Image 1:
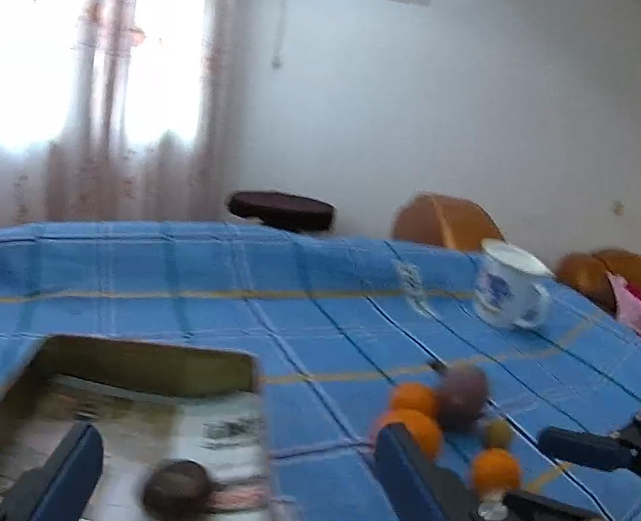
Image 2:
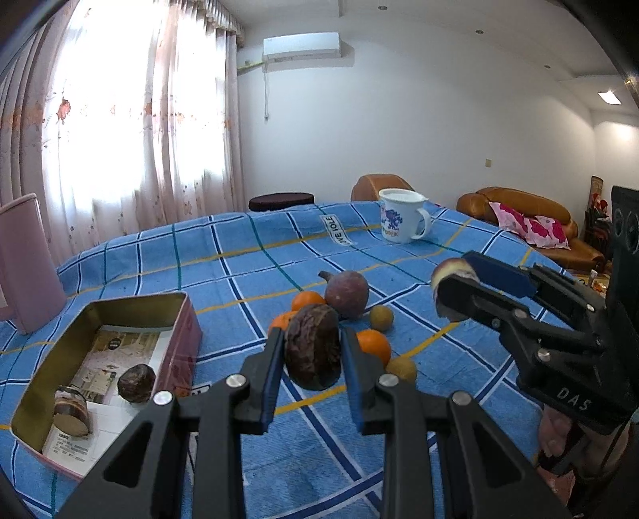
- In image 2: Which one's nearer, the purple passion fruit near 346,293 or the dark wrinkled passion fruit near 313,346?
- In the comparison between the purple passion fruit near 346,293 and the dark wrinkled passion fruit near 313,346, the closer to the camera is the dark wrinkled passion fruit.
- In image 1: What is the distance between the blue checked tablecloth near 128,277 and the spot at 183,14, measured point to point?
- The blue checked tablecloth near 128,277 and the spot at 183,14 sit about 1950 mm from each other.
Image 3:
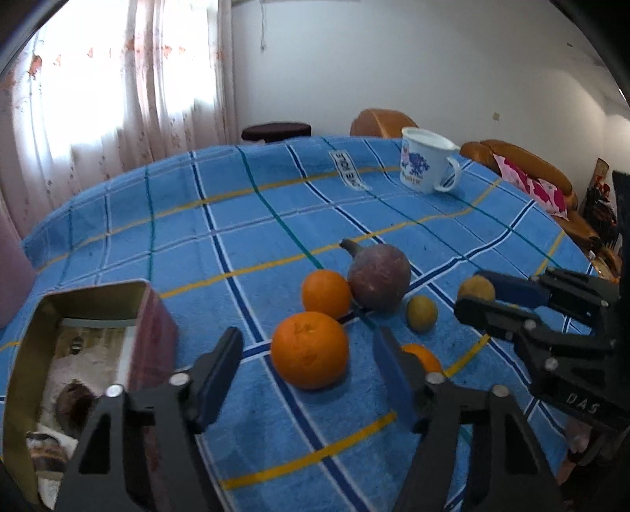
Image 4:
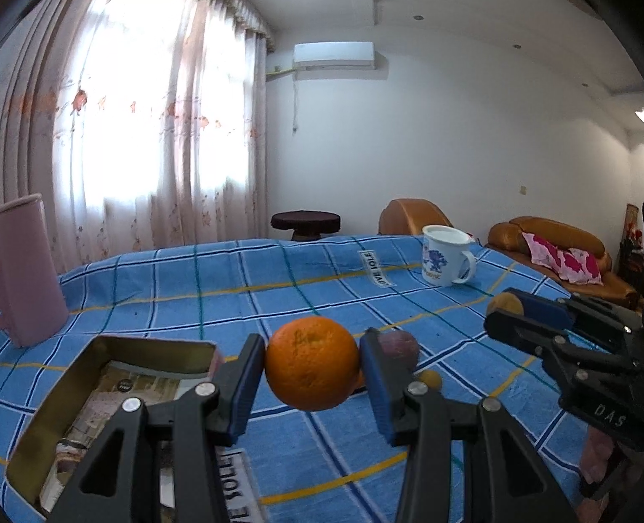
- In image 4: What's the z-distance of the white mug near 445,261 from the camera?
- The z-distance from the camera to the white mug near 445,261 is 430 mm.
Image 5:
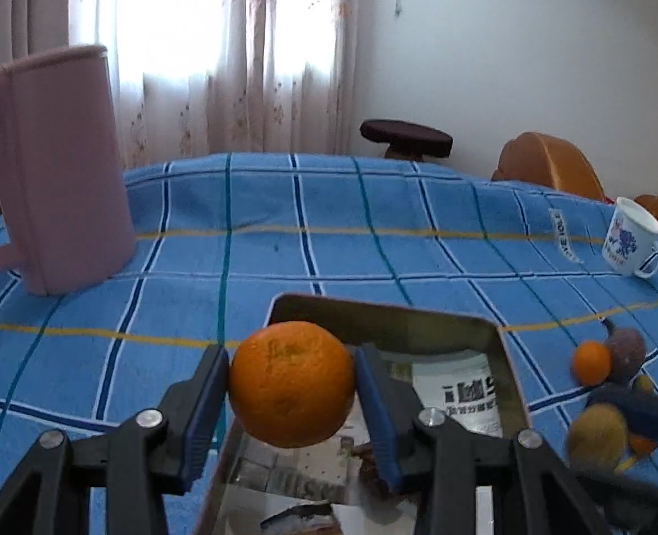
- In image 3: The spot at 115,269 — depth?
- From where the picture was taken, the spot at 115,269 is about 210 mm away.
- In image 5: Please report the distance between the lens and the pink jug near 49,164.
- From where the picture was taken, the pink jug near 49,164 is about 195 mm away.
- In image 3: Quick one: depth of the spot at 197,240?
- The spot at 197,240 appears at a camera distance of 246 mm.
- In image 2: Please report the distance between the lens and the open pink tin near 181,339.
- Relative to the camera, the open pink tin near 181,339 sits at a depth of 175 mm.
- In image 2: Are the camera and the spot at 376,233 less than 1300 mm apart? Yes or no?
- Yes
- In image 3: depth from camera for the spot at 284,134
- Seen from the camera, the spot at 284,134 lies at a depth of 1736 mm.
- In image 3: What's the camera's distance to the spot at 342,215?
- Judging by eye, the spot at 342,215 is 287 mm from the camera.
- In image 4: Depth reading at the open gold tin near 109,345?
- The open gold tin near 109,345 lies at roughly 187 mm from the camera.
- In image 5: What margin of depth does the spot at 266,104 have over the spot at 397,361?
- From the viewpoint, the spot at 266,104 is farther than the spot at 397,361 by approximately 1225 mm.
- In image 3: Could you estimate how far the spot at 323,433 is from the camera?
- The estimated depth of the spot at 323,433 from the camera is 114 mm.
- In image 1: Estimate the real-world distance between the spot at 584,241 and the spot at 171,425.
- The real-world distance between the spot at 584,241 and the spot at 171,425 is approximately 3087 mm.
